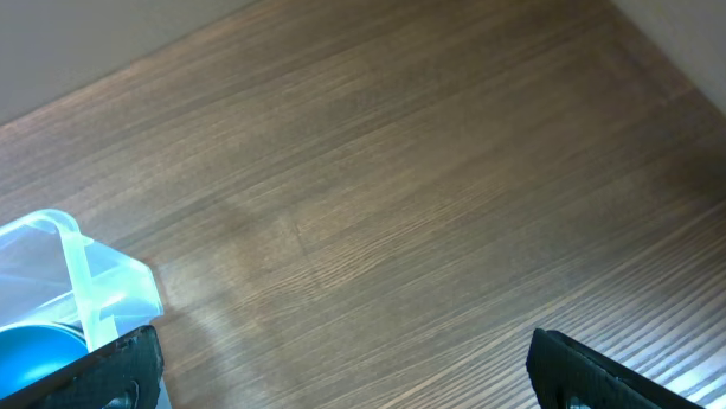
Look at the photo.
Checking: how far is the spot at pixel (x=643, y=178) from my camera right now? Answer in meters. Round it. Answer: 0.42
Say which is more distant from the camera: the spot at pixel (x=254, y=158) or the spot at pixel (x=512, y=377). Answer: spot at pixel (x=254, y=158)
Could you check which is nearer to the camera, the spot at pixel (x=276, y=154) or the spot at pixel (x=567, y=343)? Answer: spot at pixel (x=567, y=343)
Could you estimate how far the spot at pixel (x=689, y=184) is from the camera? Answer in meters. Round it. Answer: 0.42
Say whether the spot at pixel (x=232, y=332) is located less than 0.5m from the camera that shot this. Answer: yes
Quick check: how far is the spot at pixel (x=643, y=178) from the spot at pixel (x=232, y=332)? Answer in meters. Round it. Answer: 0.47
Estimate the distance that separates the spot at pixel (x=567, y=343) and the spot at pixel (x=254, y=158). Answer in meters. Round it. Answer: 0.41
